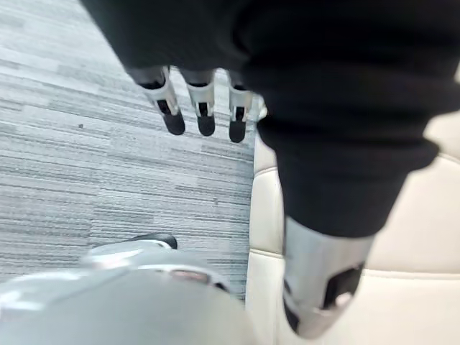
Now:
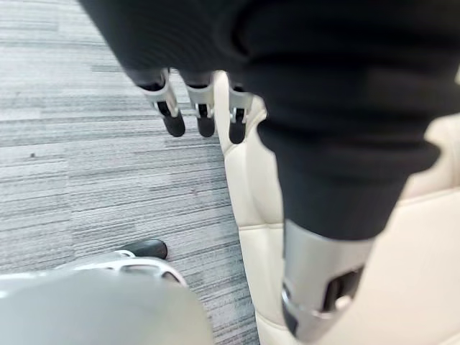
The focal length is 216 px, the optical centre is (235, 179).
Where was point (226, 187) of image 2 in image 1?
[246, 204]
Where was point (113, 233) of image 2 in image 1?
[132, 220]
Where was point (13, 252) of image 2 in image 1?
[34, 211]
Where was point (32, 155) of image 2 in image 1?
[80, 126]
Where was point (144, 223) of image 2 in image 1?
[161, 218]
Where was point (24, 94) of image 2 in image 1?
[89, 68]
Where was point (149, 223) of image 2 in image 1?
[166, 219]
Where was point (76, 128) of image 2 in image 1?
[127, 112]
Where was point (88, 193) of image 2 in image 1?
[119, 175]
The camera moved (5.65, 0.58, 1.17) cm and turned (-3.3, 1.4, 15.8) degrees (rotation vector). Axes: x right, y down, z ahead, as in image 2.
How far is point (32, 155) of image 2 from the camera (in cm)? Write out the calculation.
Match in image 1: (80, 126)
Lens distortion: small
With the camera's turn undone = (80, 126) rotated by (3.3, -1.4, -15.8) degrees = (60, 158)
Disparity in x = 60 - 32 = 28 px
Pixels from centre = 60 - 235 = -175 px
Depth = (focal length × move right - pixels from centre × move ahead) / disparity = (216 × 5.65 - (-175) × 1.17) / 28 = (1220.4 - (-204.75)) / 28 = 1425.15 / 28 = 50.9 cm
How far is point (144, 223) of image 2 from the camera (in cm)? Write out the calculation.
Match in image 1: (161, 218)
Lens distortion: small
With the camera's turn undone = (161, 218) rotated by (3.3, -1.4, -15.8) degrees = (168, 225)
Disparity in x = 168 - 144 = 24 px
Pixels from centre = 168 - 235 = -67 px
Depth = (focal length × move right - pixels from centre × move ahead) / disparity = (216 × 5.65 - (-67) × 1.17) / 24 = (1220.4 - (-78.39)) / 24 = 1298.79 / 24 = 54.1 cm
